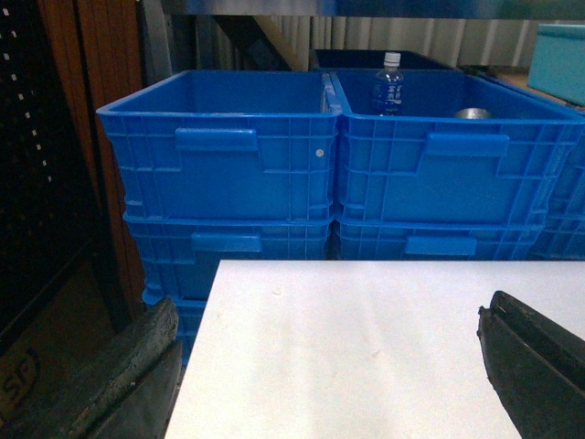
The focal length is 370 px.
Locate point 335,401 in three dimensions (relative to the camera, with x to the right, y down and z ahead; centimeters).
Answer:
(3.2, 16.4, 35.1)

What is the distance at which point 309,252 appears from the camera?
0.564 m

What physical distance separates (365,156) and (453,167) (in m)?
0.120

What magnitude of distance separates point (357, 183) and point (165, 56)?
1.636 feet

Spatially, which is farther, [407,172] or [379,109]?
[379,109]

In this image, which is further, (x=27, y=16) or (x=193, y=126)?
(x=27, y=16)

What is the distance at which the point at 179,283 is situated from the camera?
23.42 inches

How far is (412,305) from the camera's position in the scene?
0.469 meters

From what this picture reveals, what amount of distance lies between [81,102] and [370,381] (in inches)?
33.80

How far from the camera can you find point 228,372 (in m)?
0.379

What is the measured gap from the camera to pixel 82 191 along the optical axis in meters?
0.917

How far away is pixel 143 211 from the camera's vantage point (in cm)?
52.4

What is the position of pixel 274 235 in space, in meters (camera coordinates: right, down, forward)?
(-0.038, 0.010, 0.546)

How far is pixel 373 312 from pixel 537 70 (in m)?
0.541

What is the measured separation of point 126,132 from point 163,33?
359mm

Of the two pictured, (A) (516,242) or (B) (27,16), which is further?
(B) (27,16)

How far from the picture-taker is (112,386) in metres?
0.071

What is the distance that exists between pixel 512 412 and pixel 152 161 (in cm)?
48.4

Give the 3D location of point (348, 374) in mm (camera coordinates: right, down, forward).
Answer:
(49, 149, 378)

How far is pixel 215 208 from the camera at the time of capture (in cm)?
52.4

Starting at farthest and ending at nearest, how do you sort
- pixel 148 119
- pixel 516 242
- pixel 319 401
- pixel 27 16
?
pixel 27 16, pixel 516 242, pixel 148 119, pixel 319 401

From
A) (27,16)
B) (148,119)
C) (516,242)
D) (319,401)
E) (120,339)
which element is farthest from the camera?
(27,16)

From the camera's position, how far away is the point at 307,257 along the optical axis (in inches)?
22.37
